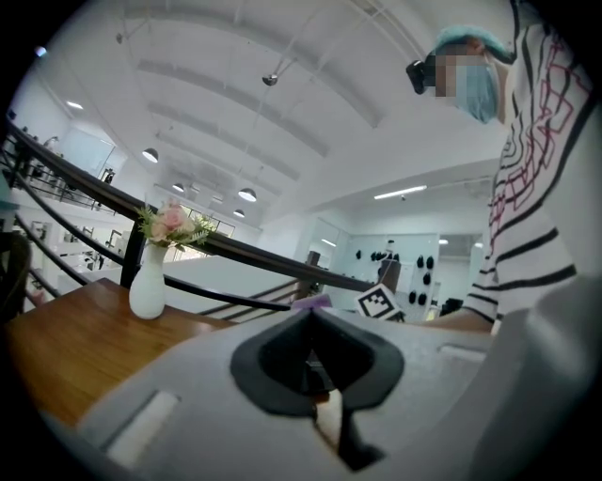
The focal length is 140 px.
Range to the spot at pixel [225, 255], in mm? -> 506 mm
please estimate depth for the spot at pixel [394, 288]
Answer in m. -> 1.308 m
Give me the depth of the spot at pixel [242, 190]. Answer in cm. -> 386.9 cm
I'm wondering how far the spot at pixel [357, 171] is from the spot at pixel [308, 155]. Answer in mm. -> 2099 mm
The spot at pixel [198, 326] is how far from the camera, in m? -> 0.356 m
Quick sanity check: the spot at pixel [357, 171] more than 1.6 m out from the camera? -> yep
